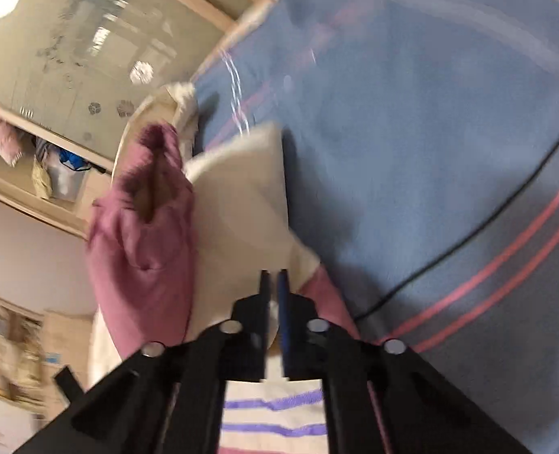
1. Estimate the distance from the camera to the spot at column 307, row 178. Report lengths in cm.
20.9 cm
2. Estimate the distance from the camera to the spot at column 98, row 140. Report lengths in cm.
79.5 cm
3. Estimate the distance from the camera to the spot at column 101, row 163. Report lengths in cm.
87.5 cm
4. Estimate the distance from the camera to the spot at column 62, row 254. Report lengths in cm.
163.3 cm
5. Estimate the distance from the camera to the spot at column 254, row 54. Report lengths in cm.
39.7 cm
6. Estimate the distance from the camera to the spot at column 148, row 76. Report lengths in cm.
68.0 cm
